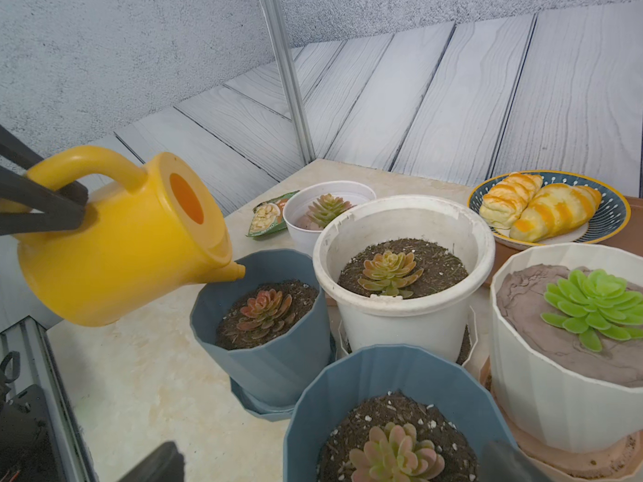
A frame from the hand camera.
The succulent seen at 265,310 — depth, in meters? 0.313 meters
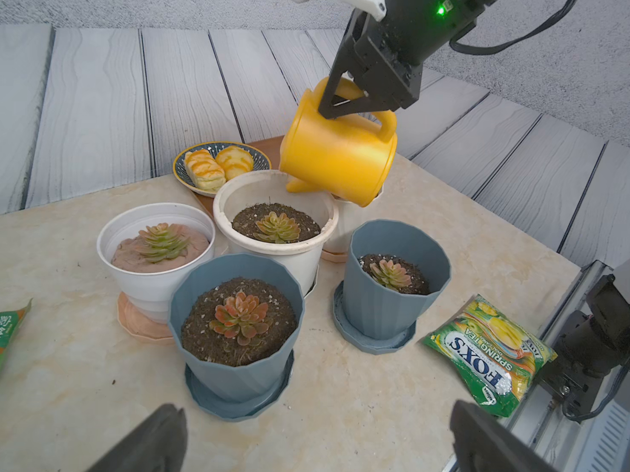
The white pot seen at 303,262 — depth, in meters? 0.362 meters
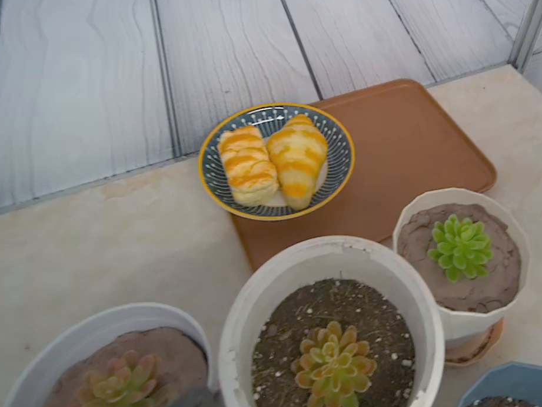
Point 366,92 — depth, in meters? 0.657 meters
